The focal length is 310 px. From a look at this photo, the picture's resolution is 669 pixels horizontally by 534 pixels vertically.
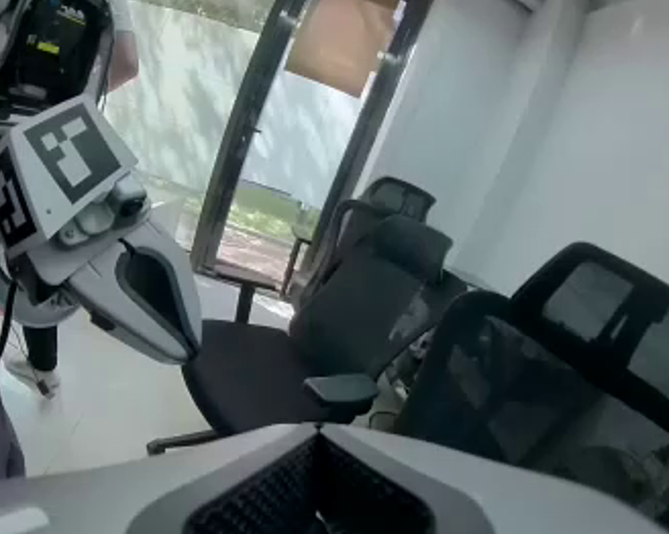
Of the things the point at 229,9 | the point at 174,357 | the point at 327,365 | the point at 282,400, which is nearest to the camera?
the point at 174,357

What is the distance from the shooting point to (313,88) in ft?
6.61

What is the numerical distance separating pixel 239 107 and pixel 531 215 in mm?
2012

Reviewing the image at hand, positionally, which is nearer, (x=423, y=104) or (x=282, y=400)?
(x=282, y=400)

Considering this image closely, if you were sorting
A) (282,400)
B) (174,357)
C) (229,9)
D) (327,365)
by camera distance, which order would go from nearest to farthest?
(174,357)
(282,400)
(327,365)
(229,9)

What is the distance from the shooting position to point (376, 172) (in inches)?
75.60

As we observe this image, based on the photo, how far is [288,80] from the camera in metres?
1.97

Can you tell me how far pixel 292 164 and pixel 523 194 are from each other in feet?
5.15

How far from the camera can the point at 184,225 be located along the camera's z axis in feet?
7.16

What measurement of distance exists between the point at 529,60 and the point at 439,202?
3.835 ft

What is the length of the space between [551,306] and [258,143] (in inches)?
83.74

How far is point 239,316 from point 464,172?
1724mm

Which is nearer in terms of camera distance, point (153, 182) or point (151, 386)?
point (151, 386)

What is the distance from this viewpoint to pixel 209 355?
83.8 centimetres

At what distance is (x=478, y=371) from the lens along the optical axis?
17.91 inches

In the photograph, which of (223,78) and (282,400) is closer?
(282,400)

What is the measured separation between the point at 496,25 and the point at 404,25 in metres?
0.66

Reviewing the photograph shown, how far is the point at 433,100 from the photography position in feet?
5.96

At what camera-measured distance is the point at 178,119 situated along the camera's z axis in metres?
1.91

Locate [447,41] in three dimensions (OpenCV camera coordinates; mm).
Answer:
(759, -1489, 1711)

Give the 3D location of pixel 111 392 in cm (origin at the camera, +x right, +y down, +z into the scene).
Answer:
(-90.5, 51.3, 102.7)

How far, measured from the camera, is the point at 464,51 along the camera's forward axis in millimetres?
1736

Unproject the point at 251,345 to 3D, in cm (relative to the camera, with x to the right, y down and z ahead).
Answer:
(-27.9, 26.7, 100.1)
